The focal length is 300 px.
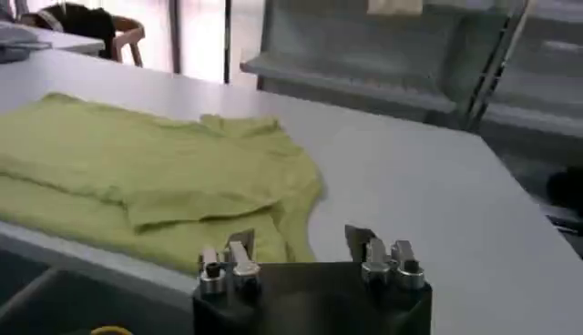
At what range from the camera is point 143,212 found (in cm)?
32.7

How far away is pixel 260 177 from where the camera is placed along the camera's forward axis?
16.43 inches

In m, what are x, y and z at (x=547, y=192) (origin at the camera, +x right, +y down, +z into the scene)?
(1.164, 0.088, 1.375)

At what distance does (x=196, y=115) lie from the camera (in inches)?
22.95

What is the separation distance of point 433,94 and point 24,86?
4.298ft

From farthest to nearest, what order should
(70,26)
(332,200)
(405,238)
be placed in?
(70,26) > (332,200) > (405,238)

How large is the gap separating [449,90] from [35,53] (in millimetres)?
1465

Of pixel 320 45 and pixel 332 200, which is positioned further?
pixel 320 45

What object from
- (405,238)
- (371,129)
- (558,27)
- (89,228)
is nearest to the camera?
(89,228)

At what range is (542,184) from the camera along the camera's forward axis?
4.692 feet

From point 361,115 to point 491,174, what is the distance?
0.298 metres

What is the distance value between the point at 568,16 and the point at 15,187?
145.5cm

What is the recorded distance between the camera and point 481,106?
1064 mm

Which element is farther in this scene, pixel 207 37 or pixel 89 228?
pixel 207 37

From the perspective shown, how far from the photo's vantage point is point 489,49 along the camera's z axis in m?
1.021

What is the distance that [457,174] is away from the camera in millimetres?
517

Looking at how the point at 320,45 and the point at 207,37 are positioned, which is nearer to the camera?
the point at 320,45

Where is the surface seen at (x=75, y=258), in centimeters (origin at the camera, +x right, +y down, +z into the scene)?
(-20.2, 7.8, 27.5)

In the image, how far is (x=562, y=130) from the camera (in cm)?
114.4

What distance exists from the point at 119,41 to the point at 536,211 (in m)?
1.811

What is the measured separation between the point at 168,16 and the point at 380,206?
202.2 cm

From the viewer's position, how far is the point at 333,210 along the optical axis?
1.252 feet

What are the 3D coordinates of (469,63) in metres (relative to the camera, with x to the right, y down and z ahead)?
(0.681, -0.430, 1.168)
